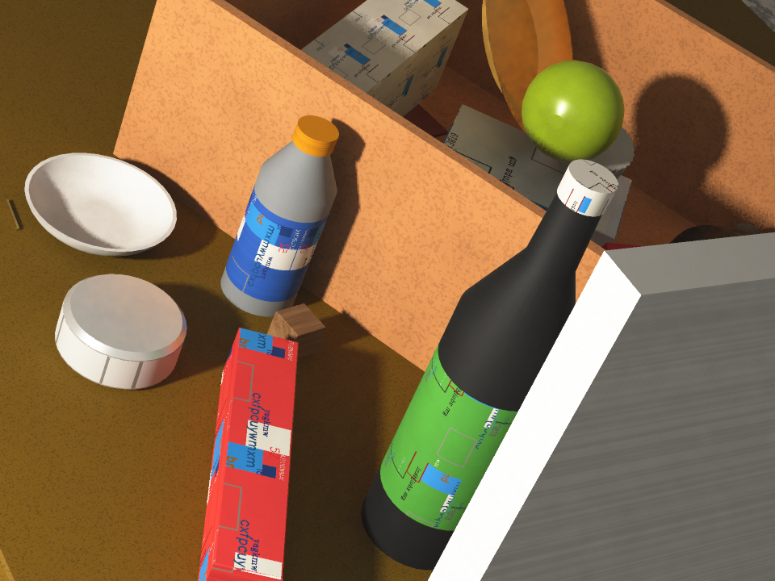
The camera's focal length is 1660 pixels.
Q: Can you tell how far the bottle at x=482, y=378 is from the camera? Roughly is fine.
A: 98 centimeters
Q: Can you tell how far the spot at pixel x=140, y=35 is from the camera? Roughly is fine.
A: 145 centimeters
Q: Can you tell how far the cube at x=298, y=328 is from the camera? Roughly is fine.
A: 118 centimeters
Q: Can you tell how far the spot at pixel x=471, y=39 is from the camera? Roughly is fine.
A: 156 centimeters
